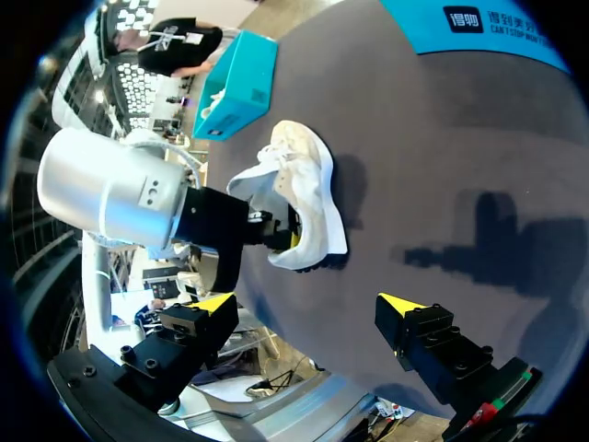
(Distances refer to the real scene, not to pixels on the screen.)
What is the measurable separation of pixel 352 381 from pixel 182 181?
0.469 meters

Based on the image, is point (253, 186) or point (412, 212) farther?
point (253, 186)

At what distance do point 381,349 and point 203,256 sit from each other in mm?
322

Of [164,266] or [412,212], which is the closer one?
[412,212]

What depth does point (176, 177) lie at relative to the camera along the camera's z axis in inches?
5.83

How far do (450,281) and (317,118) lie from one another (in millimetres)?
369

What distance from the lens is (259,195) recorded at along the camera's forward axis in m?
0.296

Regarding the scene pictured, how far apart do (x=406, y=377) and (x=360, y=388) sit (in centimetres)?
12.2

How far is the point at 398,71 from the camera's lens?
0.215 meters

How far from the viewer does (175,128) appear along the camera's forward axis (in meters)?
5.779

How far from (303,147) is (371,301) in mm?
280

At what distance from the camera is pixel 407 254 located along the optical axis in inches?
9.77

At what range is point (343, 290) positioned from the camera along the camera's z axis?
0.331 metres

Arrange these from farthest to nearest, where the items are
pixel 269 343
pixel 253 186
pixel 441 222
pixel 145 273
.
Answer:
pixel 145 273
pixel 269 343
pixel 253 186
pixel 441 222

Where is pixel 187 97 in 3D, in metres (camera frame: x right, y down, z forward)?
(-4.852, -5.226, 5.395)

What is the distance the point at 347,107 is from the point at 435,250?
278 mm

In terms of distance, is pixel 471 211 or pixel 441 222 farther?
pixel 441 222

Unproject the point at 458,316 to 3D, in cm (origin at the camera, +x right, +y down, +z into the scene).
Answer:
(21.0, 12.5, 18.6)

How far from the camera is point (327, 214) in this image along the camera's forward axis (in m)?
0.294

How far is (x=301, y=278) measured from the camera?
1.347ft

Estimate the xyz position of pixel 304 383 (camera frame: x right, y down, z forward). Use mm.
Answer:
(-14, 666, 624)

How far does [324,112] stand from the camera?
1.100ft

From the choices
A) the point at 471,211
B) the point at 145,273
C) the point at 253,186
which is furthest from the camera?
the point at 145,273
